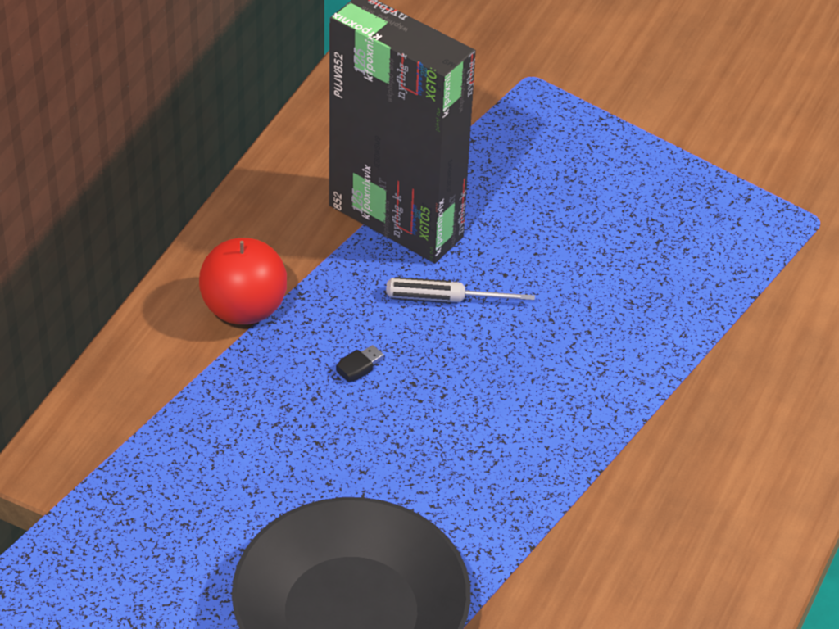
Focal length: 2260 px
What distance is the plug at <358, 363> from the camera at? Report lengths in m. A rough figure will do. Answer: 1.5 meters
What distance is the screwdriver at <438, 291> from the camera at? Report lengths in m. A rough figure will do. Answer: 1.6 meters
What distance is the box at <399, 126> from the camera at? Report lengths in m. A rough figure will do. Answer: 1.6 meters
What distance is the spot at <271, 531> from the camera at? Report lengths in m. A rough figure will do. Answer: 1.4 meters
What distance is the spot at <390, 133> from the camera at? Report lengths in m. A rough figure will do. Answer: 1.6 meters
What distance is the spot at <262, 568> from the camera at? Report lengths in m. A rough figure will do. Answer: 1.4 meters
